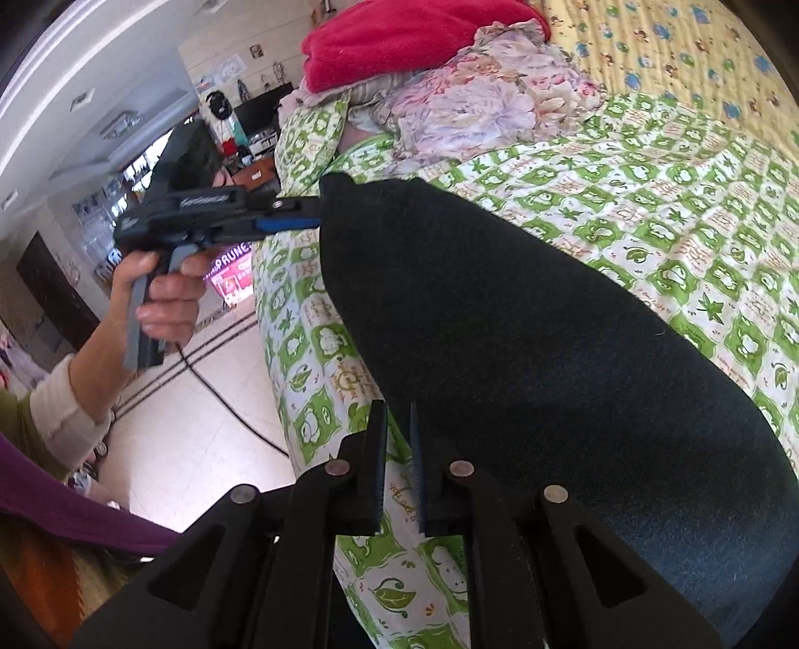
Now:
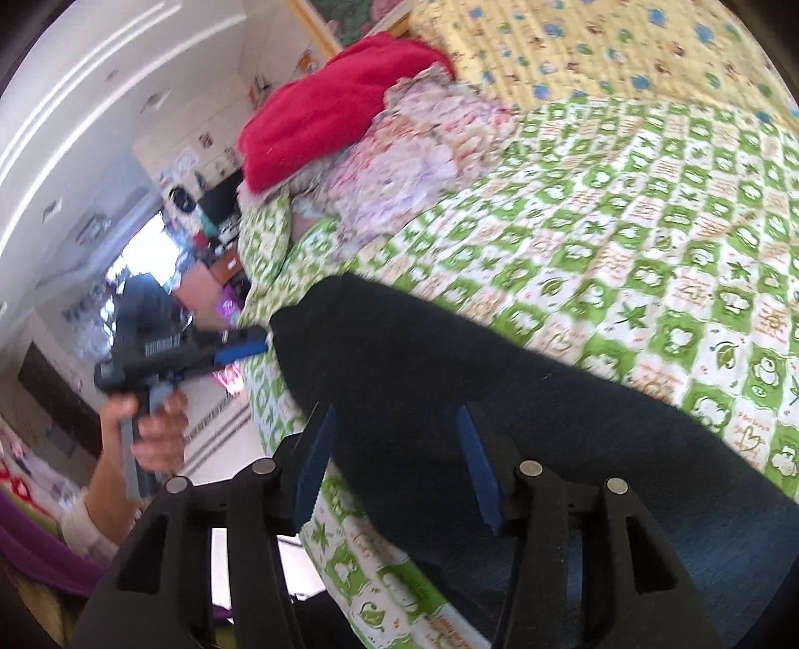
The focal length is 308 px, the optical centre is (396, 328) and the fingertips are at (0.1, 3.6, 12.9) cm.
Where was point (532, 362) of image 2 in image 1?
[643, 315]
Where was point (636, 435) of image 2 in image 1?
[728, 422]
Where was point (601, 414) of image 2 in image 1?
[701, 391]
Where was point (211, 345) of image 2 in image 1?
[258, 210]
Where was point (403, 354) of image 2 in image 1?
[476, 275]
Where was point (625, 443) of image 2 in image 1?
[718, 426]
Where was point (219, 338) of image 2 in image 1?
[271, 203]
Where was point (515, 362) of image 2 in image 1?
[624, 310]
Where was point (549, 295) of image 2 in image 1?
[634, 261]
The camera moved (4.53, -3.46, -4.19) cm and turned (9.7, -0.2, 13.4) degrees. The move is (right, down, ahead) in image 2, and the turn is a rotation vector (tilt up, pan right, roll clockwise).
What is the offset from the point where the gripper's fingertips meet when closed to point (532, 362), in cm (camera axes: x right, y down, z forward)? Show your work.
In image 1: (643, 315)
Lens distortion: too large to triangulate
Depth by eye ≈ 17.0 cm
Right of the camera ≈ 8.1 cm
Down from the camera ≈ 2.0 cm
Offset = (right, down, depth) − fingertips = (8.1, 2.0, 17.0) − (0.1, 3.6, 12.9) = (8.0, -1.6, 4.1) cm
If I closed now, would that point be between the fingertips? no
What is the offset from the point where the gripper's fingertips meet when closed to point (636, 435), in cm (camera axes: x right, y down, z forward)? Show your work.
In image 1: (728, 422)
Lens distortion: too large to triangulate
Depth by eye ≈ 11.6 cm
Right of the camera ≈ 12.5 cm
Down from the camera ≈ 5.6 cm
Offset = (right, down, depth) − fingertips = (12.5, 5.6, 11.6) − (0.1, 3.6, 12.9) = (12.4, 2.0, -1.3) cm
If I closed now, would that point be between the fingertips? no
